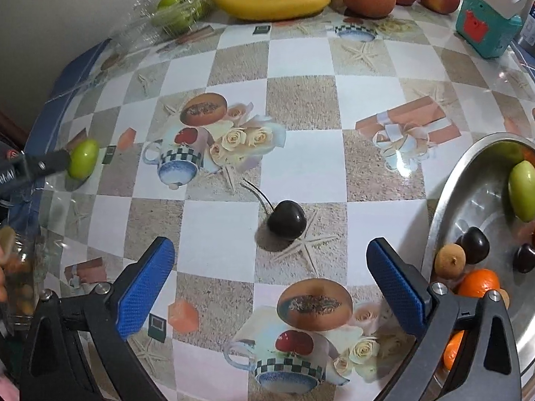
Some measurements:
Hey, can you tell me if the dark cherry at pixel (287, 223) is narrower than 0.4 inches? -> No
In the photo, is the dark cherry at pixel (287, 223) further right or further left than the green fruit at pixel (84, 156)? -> Right
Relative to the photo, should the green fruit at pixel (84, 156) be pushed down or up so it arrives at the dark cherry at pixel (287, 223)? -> Down
